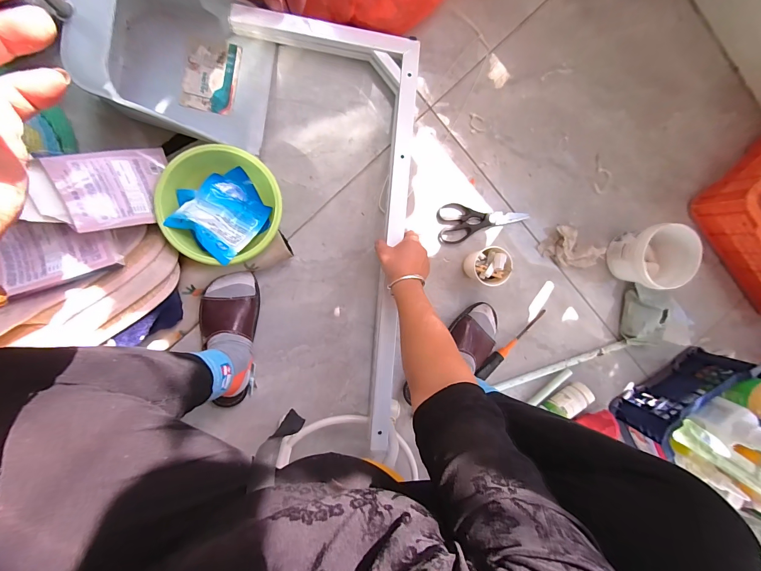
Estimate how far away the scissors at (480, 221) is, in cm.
67.1
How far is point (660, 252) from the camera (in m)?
0.618
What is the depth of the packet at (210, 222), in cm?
58.0
